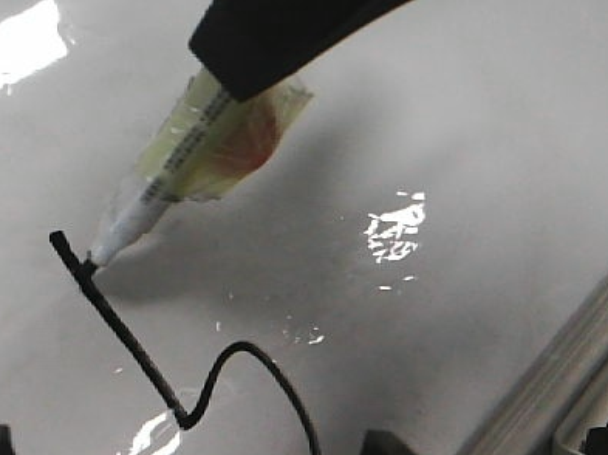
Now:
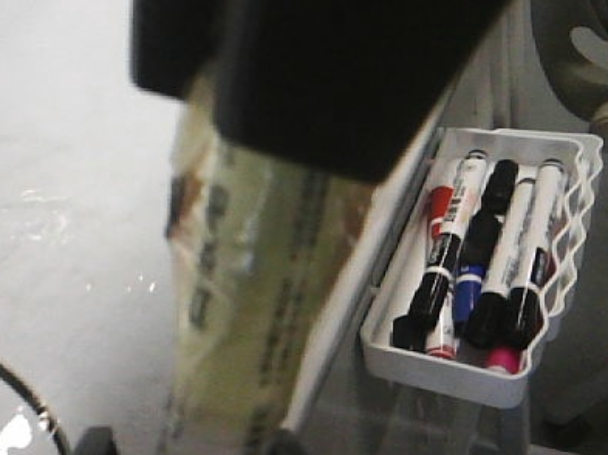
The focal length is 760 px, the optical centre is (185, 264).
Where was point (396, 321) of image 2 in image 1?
[592, 431]
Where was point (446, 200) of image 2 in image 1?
out of view
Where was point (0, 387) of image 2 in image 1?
[277, 387]
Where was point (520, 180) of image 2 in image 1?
out of view
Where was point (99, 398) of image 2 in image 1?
[345, 417]
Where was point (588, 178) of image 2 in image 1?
out of view
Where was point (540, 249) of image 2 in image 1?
out of view
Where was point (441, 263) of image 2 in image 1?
out of view
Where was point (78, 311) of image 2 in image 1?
[340, 345]
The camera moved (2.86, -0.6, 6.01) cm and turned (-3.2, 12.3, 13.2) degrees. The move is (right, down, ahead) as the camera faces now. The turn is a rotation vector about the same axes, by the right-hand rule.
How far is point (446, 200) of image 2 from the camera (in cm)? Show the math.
Match in image 1: out of view, so can't triangulate
Depth ≈ 48.5 cm
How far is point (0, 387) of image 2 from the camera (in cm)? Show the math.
Match in image 1: (277, 387)
Lens distortion: small
Corrected for the turn = (277, 387) rotated by (3.2, -12.3, -13.2) degrees = (135, 338)
Disparity in x = 135 - 0 = 135 px
Pixels from centre = 135 - 185 = -50 px
Depth = (focal length · move right - pixels from centre · move ahead) / disparity = (760 · 2.86 - (-50) · 6.01) / 135 = (2173.6 - (-300.5)) / 135 = 2474.1 / 135 = 18.3 cm
